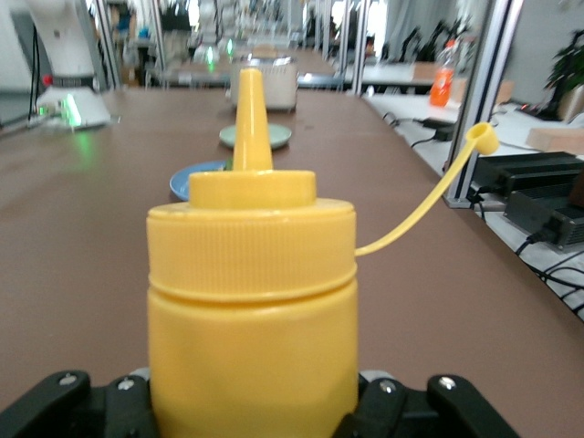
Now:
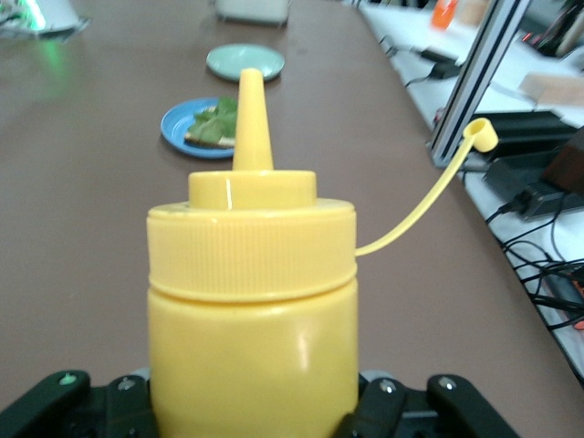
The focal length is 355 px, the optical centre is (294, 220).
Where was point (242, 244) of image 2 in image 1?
moved
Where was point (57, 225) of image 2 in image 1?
[54, 270]
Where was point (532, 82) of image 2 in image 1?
[537, 134]
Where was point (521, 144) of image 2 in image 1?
[538, 179]
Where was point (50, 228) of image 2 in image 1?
[47, 272]
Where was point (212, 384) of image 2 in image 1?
moved
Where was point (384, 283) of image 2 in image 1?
[406, 314]
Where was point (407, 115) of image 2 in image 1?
[415, 168]
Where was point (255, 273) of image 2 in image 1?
moved
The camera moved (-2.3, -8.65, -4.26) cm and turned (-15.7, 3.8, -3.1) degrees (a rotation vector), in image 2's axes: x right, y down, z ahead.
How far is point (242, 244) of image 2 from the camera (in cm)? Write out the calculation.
Match in image 1: it moved, so can't triangulate
Depth by eye ≈ 8.0 cm
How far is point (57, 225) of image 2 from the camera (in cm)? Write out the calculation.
Match in image 1: (54, 270)
Lens distortion: small
Corrected for the turn = (54, 270) rotated by (15.7, -3.8, 3.1) degrees = (17, 158)
Parallax in y = 158 − 225 = -67 px
Pixels from centre = 158 − 220 = -62 px
Depth = (focal length × move down − pixels from centre × move ahead) / parallax = (355 × (-8.65) − (-62) × (-4.26)) / (-67) = (-3070.75 − 264.12) / (-67) = -3334.87 / (-67) = 49.8 cm
